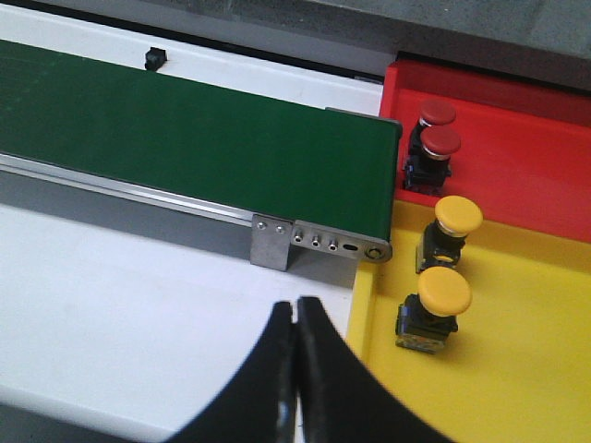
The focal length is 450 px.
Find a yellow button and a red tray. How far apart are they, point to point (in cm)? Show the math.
Yellow button: at (444, 291), depth ≈ 31.7 cm
Red tray: at (522, 163), depth ≈ 53.1 cm
Difference across the image ≈ 19.5 cm
Depth difference = 53.1 - 31.7 = 21.4 cm
Distance = sqrt(difference across the image^2 + depth difference^2) = sqrt(19.5^2 + 21.4^2) = 29.0 cm
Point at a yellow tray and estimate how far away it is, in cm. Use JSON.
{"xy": [510, 377], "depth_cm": 35.9}
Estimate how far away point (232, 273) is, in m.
0.401
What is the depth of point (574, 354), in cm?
37.7
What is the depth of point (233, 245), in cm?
42.1
